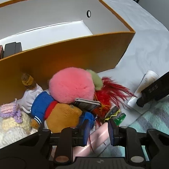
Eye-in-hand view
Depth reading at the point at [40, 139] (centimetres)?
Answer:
7.9cm.
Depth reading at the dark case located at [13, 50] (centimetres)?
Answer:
19.8cm.
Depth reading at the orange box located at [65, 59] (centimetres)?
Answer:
19.7cm.
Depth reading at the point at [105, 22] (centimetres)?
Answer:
28.3cm.
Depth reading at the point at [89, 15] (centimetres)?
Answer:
33.2cm.
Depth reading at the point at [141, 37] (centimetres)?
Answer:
41.5cm.
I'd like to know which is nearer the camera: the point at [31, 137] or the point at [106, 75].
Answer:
The point at [31, 137].
